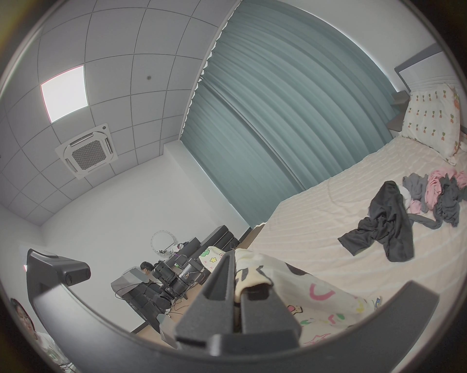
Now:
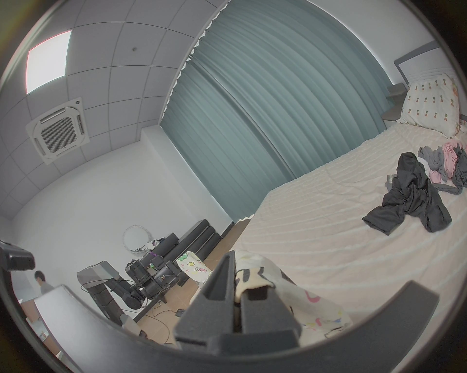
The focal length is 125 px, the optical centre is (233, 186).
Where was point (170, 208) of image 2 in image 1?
[192, 215]
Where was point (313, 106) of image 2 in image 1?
[317, 122]
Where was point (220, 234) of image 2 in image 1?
[238, 239]
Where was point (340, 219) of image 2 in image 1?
[324, 236]
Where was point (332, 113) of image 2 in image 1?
[336, 127]
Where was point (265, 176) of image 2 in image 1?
[277, 186]
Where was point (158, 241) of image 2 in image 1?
[182, 244]
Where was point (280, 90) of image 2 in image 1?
[286, 108]
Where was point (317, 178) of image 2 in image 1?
[319, 193]
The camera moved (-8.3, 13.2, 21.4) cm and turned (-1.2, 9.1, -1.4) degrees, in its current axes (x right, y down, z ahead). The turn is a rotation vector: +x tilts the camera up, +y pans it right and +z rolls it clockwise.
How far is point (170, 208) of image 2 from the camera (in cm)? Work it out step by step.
Match in image 1: (192, 215)
Lens distortion: small
Without the rotation = (192, 215) rotated by (1.2, -9.1, 1.4) degrees = (168, 213)
Parallax in y = 213 − 208 = 5 px, too small to triangulate
Depth by eye ≈ 236.7 cm
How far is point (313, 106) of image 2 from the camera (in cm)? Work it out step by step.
Match in image 1: (317, 122)
Lens distortion: too large to triangulate
Depth by eye ≈ 107.4 cm
